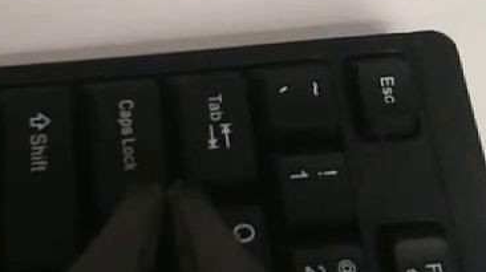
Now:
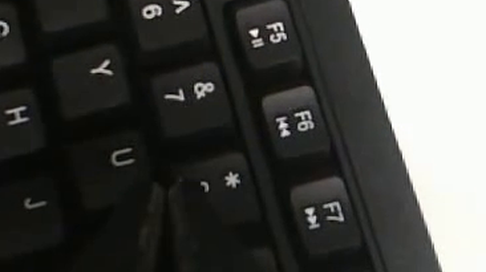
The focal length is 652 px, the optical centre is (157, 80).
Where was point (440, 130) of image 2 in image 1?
out of view
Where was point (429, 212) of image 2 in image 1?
out of view
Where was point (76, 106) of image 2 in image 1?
out of view
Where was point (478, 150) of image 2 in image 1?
out of view
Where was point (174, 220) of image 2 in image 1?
on the gripper
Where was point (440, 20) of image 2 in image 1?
out of view
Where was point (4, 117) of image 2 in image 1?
out of view
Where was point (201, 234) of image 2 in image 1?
on the gripper
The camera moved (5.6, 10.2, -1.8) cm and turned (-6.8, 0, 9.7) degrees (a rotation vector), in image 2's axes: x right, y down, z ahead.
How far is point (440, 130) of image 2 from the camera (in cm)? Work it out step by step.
Same point in image 1: out of view, so can't triangulate
Depth ~ 14.8 cm
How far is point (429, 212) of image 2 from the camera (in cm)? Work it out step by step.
Same point in image 1: out of view, so can't triangulate
Depth ~ 14.4 cm
